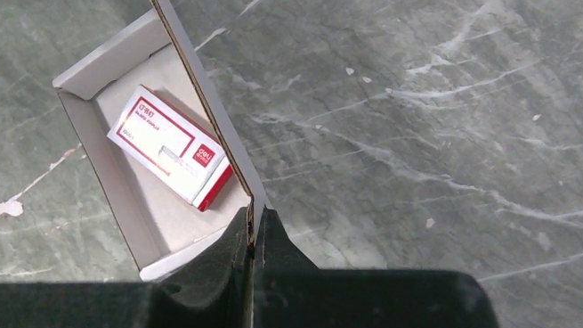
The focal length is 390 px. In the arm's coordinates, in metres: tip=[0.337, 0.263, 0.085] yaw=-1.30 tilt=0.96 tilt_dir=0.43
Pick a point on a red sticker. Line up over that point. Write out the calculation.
Red sticker: pixel (203, 156)
Where the gripper would land: (294, 210)
Gap right in the picture ≈ -0.047 m
Gap up in the picture ≈ 0.031 m
Picture right, in the arm's axes = (cos(yaw), sin(yaw)) = (cos(-1.30), sin(-1.30)) = (0.267, -0.964)
Picture up, in the arm's axes = (-sin(yaw), cos(yaw)) = (0.964, 0.267)
Move = gap right · picture right + gap up · picture up = -0.047 · (0.267, -0.964) + 0.031 · (0.964, 0.267) = (0.017, 0.054) m
Goal = tip + move = (0.337, 0.263) + (0.017, 0.054) = (0.354, 0.317) m
Distance to move = √(0.017² + 0.054²) = 0.057 m
Lined up to begin with (within 0.02 m)? 0.057 ≥ 0.02, so no
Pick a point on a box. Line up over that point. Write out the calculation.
Box: pixel (149, 58)
Where the gripper would land: (294, 210)
Gap right in the picture ≈ -0.089 m
Gap up in the picture ≈ 0.094 m
Picture right, in the arm's axes = (cos(yaw), sin(yaw)) = (cos(-1.30), sin(-1.30)) = (0.267, -0.964)
Picture up, in the arm's axes = (-sin(yaw), cos(yaw)) = (0.964, 0.267)
Move = gap right · picture right + gap up · picture up = -0.089 · (0.267, -0.964) + 0.094 · (0.964, 0.267) = (0.067, 0.111) m
Goal = tip + move = (0.337, 0.263) + (0.067, 0.111) = (0.404, 0.374) m
Distance to move = √(0.067² + 0.111²) = 0.130 m
Lined up to begin with (within 0.02 m)? 0.130 ≥ 0.02, so no
